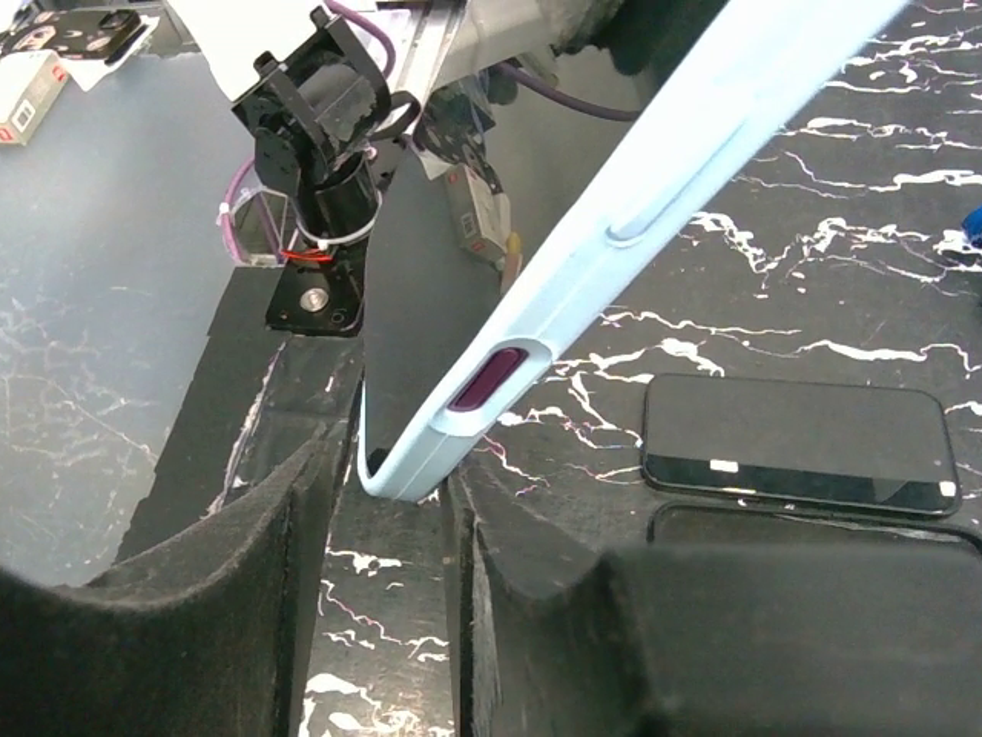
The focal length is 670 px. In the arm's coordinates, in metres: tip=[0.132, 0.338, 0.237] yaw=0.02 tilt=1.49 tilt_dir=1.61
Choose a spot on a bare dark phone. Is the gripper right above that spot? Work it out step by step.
Bare dark phone: at (798, 442)
Spot straight below the gripper: (381, 454)
Gap right in the picture ≈ 0.177 m
Gap up in the picture ≈ 0.097 m
Picture right, in the arm's axes = (cos(yaw), sin(yaw)) = (cos(0.02), sin(0.02)) = (1.000, 0.020)
Picture up, in the arm's axes = (-sin(yaw), cos(yaw)) = (-0.020, 1.000)
Move = gap right × picture right + gap up × picture up = 0.177 × (1.000, 0.020) + 0.097 × (-0.020, 1.000) = (0.175, 0.101) m
Target = tip + move = (0.132, 0.338) + (0.175, 0.101) = (0.307, 0.439) m
Distance to move = √(0.175² + 0.101²) = 0.202 m
Lined up (within 0.02 m)? 0.202 ≥ 0.02, so no
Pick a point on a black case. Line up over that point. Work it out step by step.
Black case: at (826, 530)
Spot straight below the gripper: (381, 454)
Gap right in the picture ≈ 0.176 m
Gap up in the picture ≈ 0.050 m (measured in the arm's xy plane; from this camera angle, the point appears below the landing spot)
Picture right, in the arm's axes = (cos(yaw), sin(yaw)) = (cos(0.02), sin(0.02)) = (1.000, 0.020)
Picture up, in the arm's axes = (-sin(yaw), cos(yaw)) = (-0.020, 1.000)
Move = gap right × picture right + gap up × picture up = 0.176 × (1.000, 0.020) + 0.050 × (-0.020, 1.000) = (0.175, 0.054) m
Target = tip + move = (0.132, 0.338) + (0.175, 0.054) = (0.307, 0.392) m
Distance to move = √(0.175² + 0.054²) = 0.183 m
Lined up before the move (within 0.02 m)? 0.183 ≥ 0.02, so no
